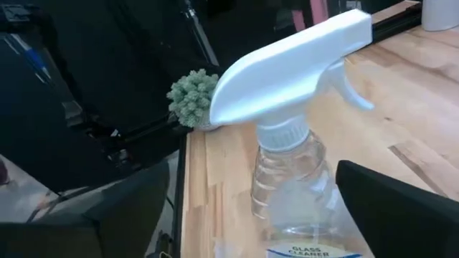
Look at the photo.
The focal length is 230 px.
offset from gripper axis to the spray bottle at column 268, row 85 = right 0.01m, up 0.03m
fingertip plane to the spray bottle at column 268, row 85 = 0.03m
